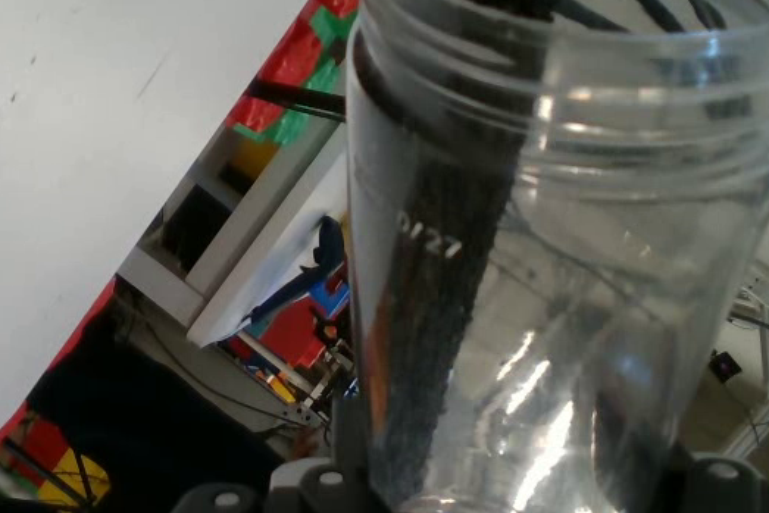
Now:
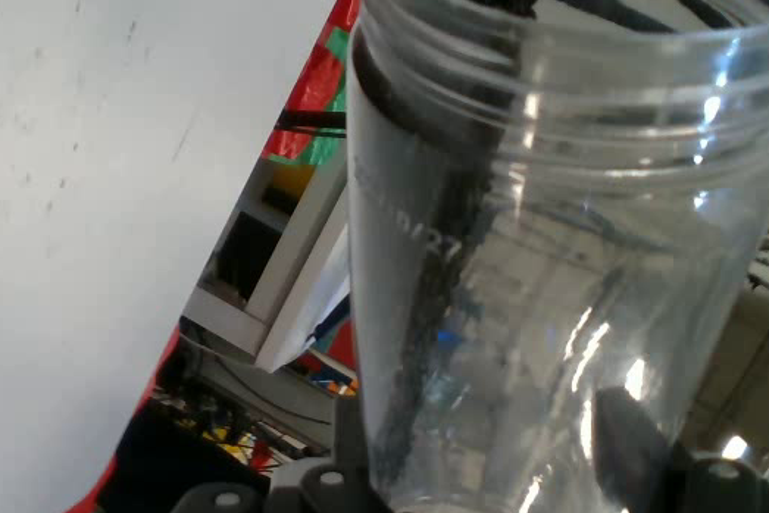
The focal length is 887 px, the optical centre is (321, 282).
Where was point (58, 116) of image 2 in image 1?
[20, 22]
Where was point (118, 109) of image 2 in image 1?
[86, 31]
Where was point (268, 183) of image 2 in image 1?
[228, 160]
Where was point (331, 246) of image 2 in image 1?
[282, 228]
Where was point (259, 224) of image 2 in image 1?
[212, 200]
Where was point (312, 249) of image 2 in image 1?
[263, 228]
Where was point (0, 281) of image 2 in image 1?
out of view
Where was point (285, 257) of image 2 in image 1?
[235, 233]
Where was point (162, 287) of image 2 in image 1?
[104, 234]
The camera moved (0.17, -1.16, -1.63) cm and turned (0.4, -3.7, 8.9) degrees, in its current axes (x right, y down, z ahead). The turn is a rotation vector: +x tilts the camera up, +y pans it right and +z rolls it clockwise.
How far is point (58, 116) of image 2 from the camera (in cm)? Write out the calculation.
In image 1: (20, 22)
Lens distortion: small
Corrected for the turn = (20, 22) rotated by (-0.4, 3.7, -8.9) degrees = (48, 78)
Disparity in y = 78 - 116 = -38 px
Pixels from centre = 78 - 282 = -204 px
Depth = (focal length * move down - pixels from centre * move ahead) / disparity = (887 * (-1.16) - (-204) * (-1.63)) / (-38) = (-1028.92 - 332.52) / (-38) = -1361.44 / (-38) = 35.8 cm
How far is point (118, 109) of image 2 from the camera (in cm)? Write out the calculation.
In image 1: (86, 31)
Lens distortion: small
Corrected for the turn = (86, 31) rotated by (-0.4, 3.7, -8.9) degrees = (112, 76)
Disparity in y = 76 - 109 = -33 px
Pixels from centre = 76 - 282 = -206 px
Depth = (focal length * move down - pixels from centre * move ahead) / disparity = (887 * (-1.16) - (-206) * (-1.63)) / (-33) = (-1028.92 - 335.78) / (-33) = -1364.7 / (-33) = 41.4 cm
